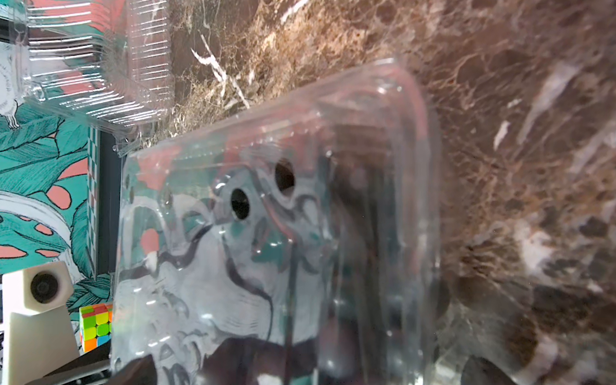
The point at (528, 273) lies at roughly 0.10 metres from the camera.
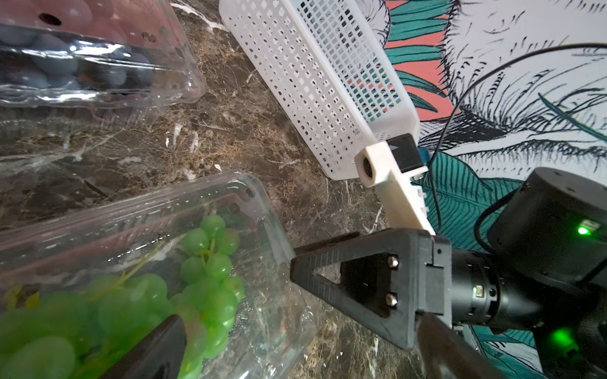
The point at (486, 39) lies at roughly 0.42 metres from the camera.
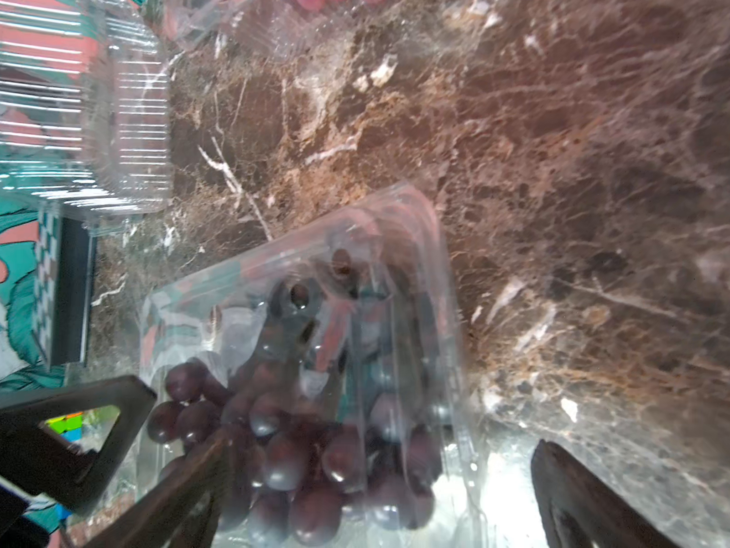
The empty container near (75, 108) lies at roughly 0.22 metres from the camera.
